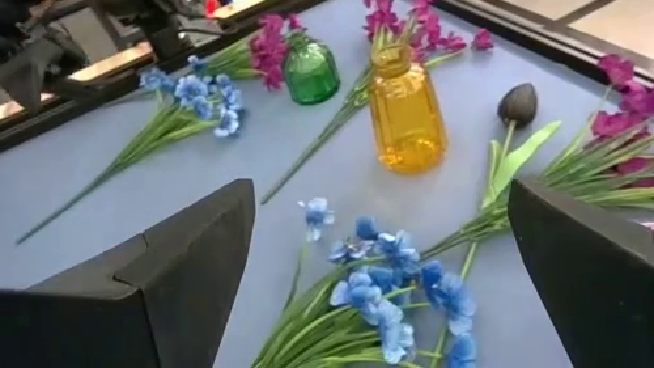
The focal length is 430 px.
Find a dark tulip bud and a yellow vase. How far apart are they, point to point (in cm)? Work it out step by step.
Dark tulip bud: at (518, 104), depth ≈ 38.5 cm
Yellow vase: at (411, 136), depth ≈ 36.2 cm
Difference in the image plane ≈ 10.5 cm
Depth difference = 38.5 - 36.2 = 2.3 cm
Straight-line distance = sqrt(difference in the image plane^2 + depth difference^2) = sqrt(10.5^2 + 2.3^2) = 10.7 cm
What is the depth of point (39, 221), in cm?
46.8
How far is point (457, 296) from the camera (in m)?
0.266
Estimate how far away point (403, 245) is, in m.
0.287
